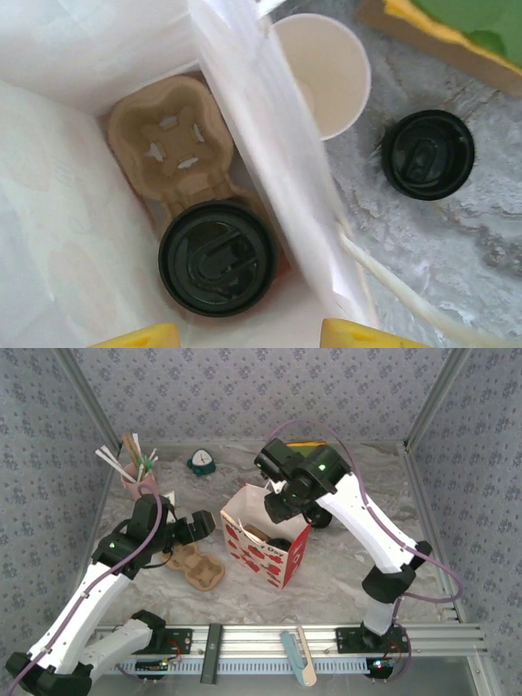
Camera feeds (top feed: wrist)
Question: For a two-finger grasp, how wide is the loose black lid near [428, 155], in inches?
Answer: 3.6

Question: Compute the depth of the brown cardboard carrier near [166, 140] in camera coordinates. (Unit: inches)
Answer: 14.4

